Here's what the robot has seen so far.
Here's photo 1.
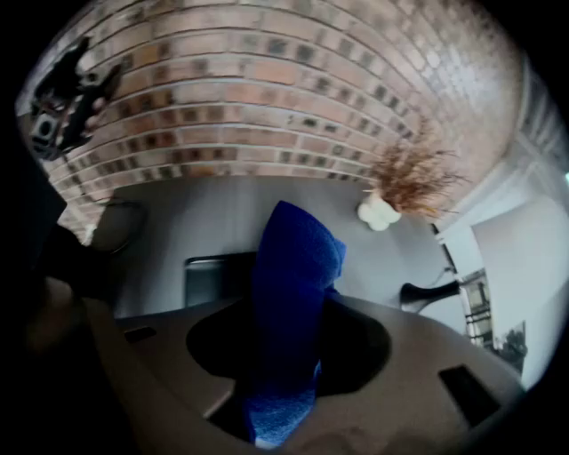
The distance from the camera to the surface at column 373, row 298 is 23.7 centimeters.
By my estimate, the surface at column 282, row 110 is 30.6 centimeters from the camera.
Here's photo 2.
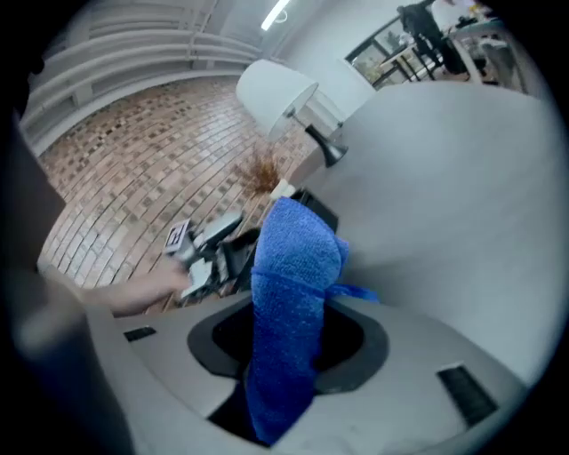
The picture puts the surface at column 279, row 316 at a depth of 7.6 centimeters.
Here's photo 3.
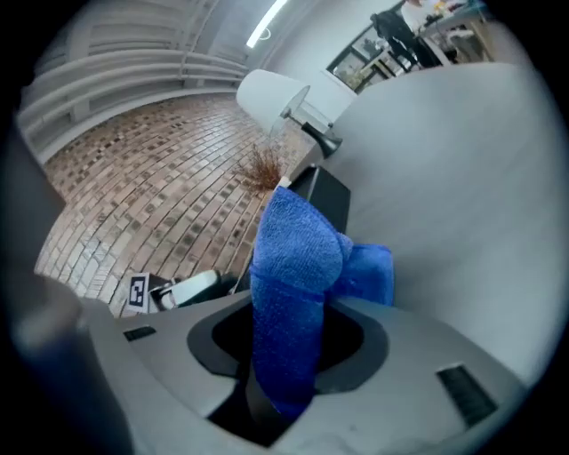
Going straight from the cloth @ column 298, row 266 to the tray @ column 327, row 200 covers 13.0 centimeters.
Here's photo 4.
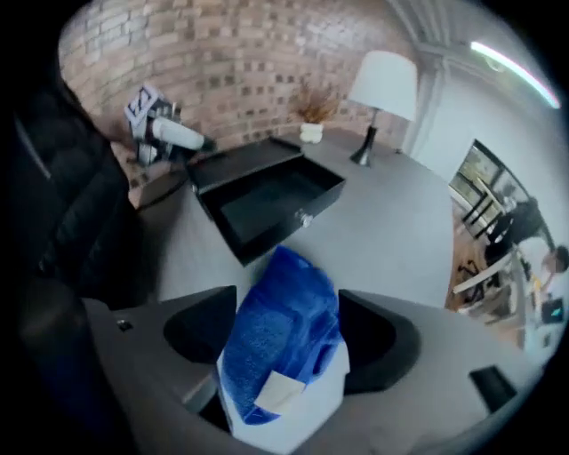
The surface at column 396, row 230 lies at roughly 24.1 centimeters from the camera.
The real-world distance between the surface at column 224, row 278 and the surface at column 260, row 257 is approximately 6.6 centimeters.
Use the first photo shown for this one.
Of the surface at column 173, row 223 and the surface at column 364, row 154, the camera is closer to the surface at column 173, row 223.
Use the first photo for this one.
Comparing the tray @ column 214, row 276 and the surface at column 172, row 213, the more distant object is the surface at column 172, row 213.
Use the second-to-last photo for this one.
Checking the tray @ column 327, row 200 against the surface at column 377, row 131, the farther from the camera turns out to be the surface at column 377, row 131.
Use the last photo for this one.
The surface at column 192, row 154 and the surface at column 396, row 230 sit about 47.3 centimeters from each other.
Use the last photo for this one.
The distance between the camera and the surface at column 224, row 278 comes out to 18.7 centimeters.
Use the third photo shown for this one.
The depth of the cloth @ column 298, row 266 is 7.9 centimeters.
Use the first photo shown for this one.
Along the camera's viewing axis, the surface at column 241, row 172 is 46.2 centimeters out.
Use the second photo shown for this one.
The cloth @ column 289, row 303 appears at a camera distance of 7.6 centimeters.
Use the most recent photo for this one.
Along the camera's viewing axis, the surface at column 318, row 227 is 24.5 centimeters out.
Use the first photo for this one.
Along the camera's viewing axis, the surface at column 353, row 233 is 31.8 centimeters out.
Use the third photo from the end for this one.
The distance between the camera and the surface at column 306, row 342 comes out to 7.4 centimeters.
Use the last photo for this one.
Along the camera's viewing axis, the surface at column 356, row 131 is 112.1 centimeters out.
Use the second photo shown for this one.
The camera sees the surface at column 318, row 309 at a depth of 7.8 centimeters.
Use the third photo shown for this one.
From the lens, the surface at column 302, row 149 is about 173.6 centimeters away.
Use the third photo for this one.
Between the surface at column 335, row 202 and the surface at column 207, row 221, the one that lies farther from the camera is the surface at column 207, row 221.
